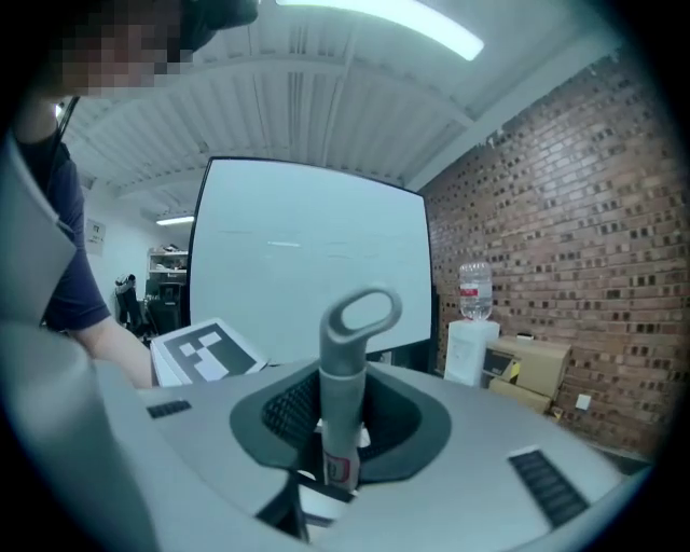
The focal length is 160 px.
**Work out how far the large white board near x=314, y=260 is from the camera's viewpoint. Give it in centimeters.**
66.7cm.

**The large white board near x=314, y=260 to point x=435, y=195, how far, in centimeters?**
188.4cm

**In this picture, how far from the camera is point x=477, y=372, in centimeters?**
Estimated at 84.6cm.

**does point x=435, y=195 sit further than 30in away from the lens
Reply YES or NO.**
YES.

